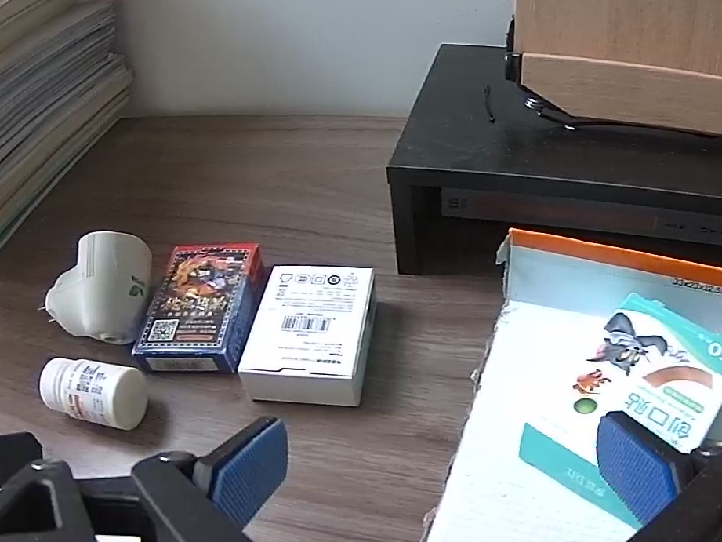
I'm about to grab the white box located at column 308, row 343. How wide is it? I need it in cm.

6.2

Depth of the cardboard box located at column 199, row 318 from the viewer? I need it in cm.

30.2

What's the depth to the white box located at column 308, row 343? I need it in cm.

28.0

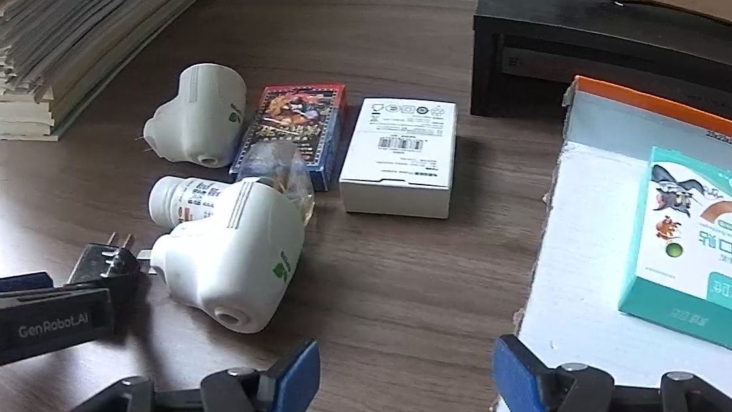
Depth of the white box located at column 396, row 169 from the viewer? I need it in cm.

25.6

